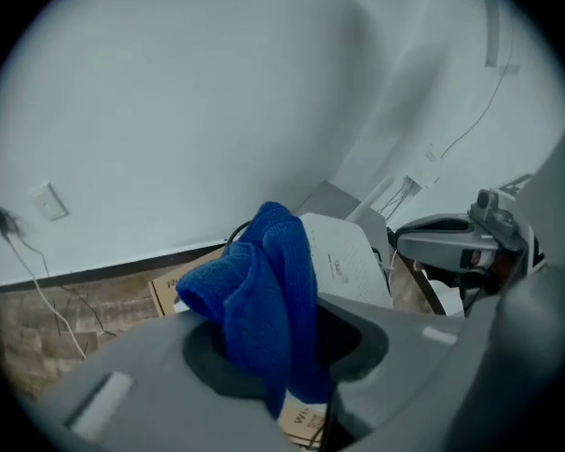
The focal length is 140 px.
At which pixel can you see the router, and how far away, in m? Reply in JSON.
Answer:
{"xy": [343, 261], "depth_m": 0.162}

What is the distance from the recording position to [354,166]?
41.7 cm

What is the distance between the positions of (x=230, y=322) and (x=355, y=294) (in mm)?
133

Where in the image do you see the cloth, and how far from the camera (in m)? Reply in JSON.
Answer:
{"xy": [262, 292], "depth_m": 0.078}

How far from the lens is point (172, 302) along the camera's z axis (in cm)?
21.1

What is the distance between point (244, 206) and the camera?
412 mm

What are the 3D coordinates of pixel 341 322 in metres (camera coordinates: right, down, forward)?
(0.033, 0.054, 0.067)

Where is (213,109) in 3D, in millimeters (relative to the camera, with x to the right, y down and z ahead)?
(-121, -205, 189)

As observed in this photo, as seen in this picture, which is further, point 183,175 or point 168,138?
point 183,175

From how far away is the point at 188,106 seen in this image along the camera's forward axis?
165mm

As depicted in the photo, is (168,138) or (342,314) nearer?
(342,314)

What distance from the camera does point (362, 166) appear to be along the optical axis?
395mm

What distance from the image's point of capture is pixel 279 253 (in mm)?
95

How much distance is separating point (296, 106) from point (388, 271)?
37.8 centimetres

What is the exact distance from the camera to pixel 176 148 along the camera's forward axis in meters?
0.208

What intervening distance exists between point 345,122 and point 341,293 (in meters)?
0.416

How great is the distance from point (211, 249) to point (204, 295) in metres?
0.433

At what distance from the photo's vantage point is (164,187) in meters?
0.248

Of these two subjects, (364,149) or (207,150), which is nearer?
(207,150)
